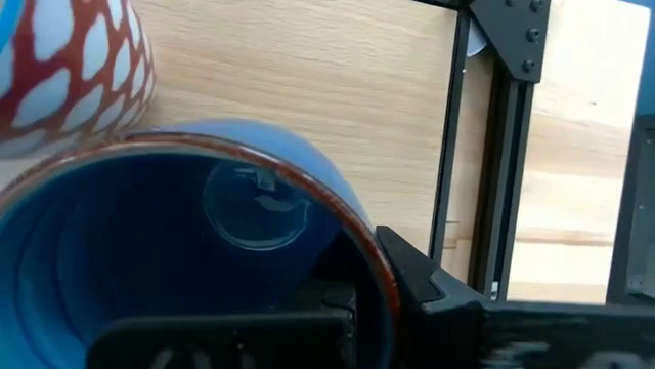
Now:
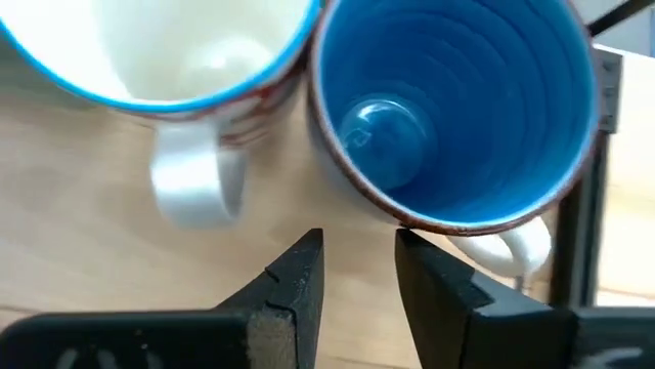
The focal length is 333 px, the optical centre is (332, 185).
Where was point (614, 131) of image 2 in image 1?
[537, 81]
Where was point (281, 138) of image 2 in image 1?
[151, 121]
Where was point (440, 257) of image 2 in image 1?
on the gripper
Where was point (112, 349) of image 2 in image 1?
on the gripper
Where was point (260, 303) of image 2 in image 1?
on the gripper
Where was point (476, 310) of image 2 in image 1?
on the gripper
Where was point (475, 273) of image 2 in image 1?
on the gripper
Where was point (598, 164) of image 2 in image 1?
[520, 117]
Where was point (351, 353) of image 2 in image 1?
hidden
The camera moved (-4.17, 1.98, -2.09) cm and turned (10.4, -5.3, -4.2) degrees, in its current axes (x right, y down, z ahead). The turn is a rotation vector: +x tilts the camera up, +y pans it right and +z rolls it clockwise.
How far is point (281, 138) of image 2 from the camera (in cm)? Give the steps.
In image 1: (151, 121)
Lens distortion: small
Corrected for the turn = (151, 121) rotated by (-10.4, 5.3, 4.2) degrees = (195, 173)
Shift in x = 195 - 281 = -86 px
Pixels from centre = 195 - 332 = -137 px
Depth = (focal length × move right - pixels from centre × move ahead) / shift = (333 × (-4.17) - (-137) × (-2.09)) / (-86) = (-1388.61 - 286.33) / (-86) = -1674.94 / (-86) = 19.5 cm
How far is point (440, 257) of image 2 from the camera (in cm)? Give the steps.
In image 1: it moves with the camera, so can't triangulate
Estimated depth ≈ 8.3 cm
